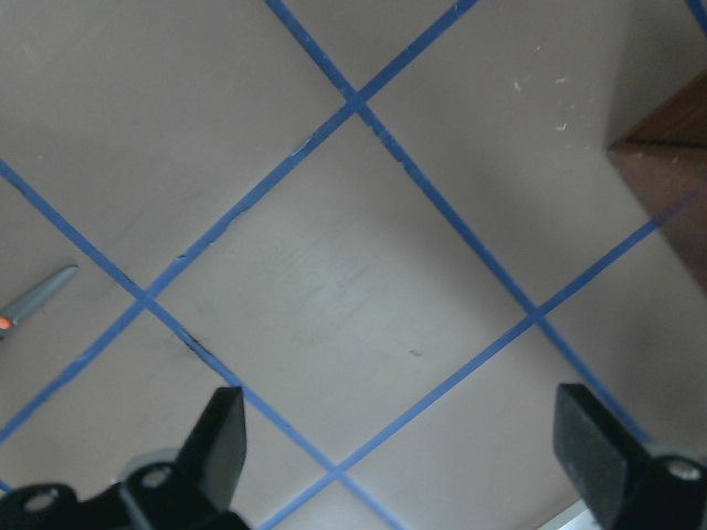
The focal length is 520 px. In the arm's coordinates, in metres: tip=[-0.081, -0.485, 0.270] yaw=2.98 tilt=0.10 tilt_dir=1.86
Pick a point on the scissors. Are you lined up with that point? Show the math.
Scissors: at (13, 314)
Where the gripper would land: (369, 213)
Error right in the image ≈ -0.307 m
Error up in the image ≈ -0.080 m
Image right, in the arm's axes = (cos(yaw), sin(yaw)) = (cos(2.98), sin(2.98)) = (-0.987, 0.161)
Image up, in the arm's axes = (-sin(yaw), cos(yaw)) = (-0.161, -0.987)
Move = error right × image right + error up × image up = -0.307 × (-0.987, 0.161) + (-0.080) × (-0.161, -0.987) = (0.316, 0.030) m
Goal = tip + move = (-0.081, -0.485) + (0.316, 0.030) = (0.235, -0.455) m
Distance to move = √(0.316² + 0.030²) = 0.317 m
Lined up (within 0.02 m)? 0.317 ≥ 0.02, so no
